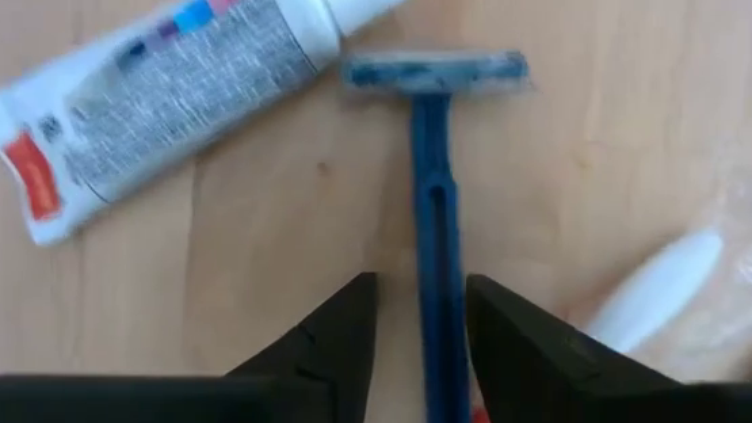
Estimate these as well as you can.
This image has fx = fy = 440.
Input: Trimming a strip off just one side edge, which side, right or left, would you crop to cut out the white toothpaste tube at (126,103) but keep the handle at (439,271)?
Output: left
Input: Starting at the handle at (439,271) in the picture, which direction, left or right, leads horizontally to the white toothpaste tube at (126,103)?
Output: left
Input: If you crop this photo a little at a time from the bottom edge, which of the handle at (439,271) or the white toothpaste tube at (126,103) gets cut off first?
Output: the handle
